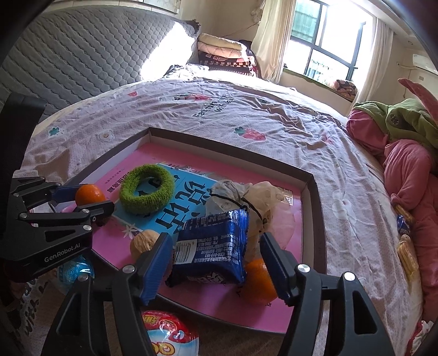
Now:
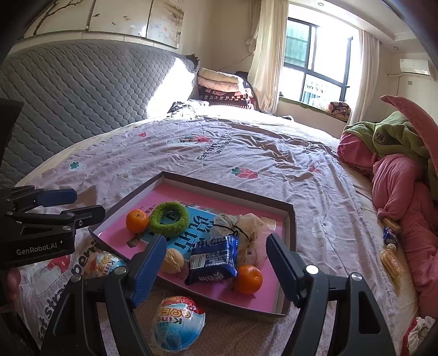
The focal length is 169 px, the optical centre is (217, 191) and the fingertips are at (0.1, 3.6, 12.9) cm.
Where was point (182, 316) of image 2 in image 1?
[162, 354]
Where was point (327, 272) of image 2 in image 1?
[352, 264]
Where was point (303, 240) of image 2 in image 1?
[324, 221]
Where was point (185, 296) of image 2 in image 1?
[167, 312]
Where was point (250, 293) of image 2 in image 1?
[264, 301]
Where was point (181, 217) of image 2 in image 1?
[162, 184]
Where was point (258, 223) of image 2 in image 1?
[277, 197]
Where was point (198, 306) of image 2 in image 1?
[187, 326]
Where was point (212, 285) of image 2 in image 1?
[207, 287]
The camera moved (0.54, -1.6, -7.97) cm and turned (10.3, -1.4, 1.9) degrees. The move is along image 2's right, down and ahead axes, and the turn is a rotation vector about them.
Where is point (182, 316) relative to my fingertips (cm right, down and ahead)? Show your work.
Same point in image 1: (162, 354)
Lens distortion: too large to triangulate
Estimated depth ≈ 11.8 cm
Right of the camera ≈ -3.1 cm
Down from the camera ≈ 11.2 cm
Offset = (right, down, depth) - fingertips = (-3.1, 11.2, 11.8) - (0.1, 3.6, 12.9) = (-3.2, 7.6, -1.1) cm
Between the fingers? no
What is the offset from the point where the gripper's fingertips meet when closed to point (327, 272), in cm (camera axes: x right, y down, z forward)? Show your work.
Same point in image 1: (352, 264)
Lens distortion: too large to triangulate
Estimated depth ≈ 20.5 cm
Right of the camera ≈ 17.8 cm
Down from the camera ≈ 13.0 cm
Offset = (right, down, depth) - fingertips = (17.8, 13.0, 20.5) - (0.1, 3.6, 12.9) = (17.7, 9.4, 7.6) cm
Between the fingers? no
